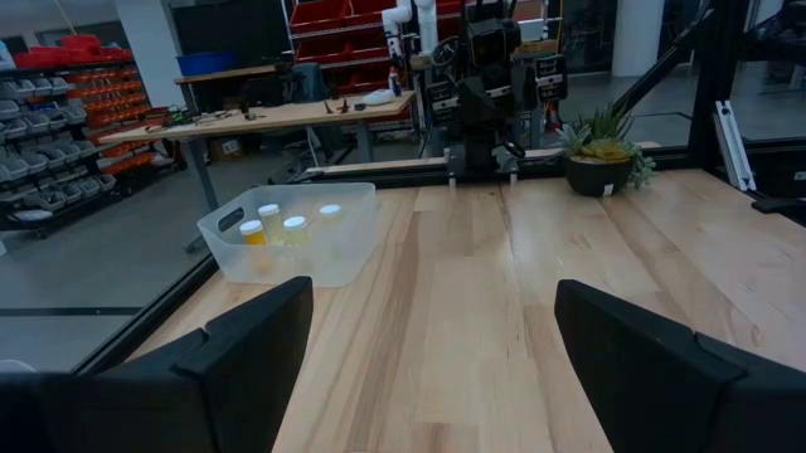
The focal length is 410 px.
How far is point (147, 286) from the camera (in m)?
2.341
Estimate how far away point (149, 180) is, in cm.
429.6
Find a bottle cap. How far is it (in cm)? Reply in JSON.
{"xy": [267, 209], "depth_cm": 53.0}
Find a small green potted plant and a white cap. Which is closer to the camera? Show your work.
Small green potted plant: pixel (608, 164), depth ≈ 58.3 cm
White cap: pixel (295, 224), depth ≈ 48.3 cm
Compare the depths: 48.3 < 58.3
Closer to the camera: white cap
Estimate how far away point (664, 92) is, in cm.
439.4
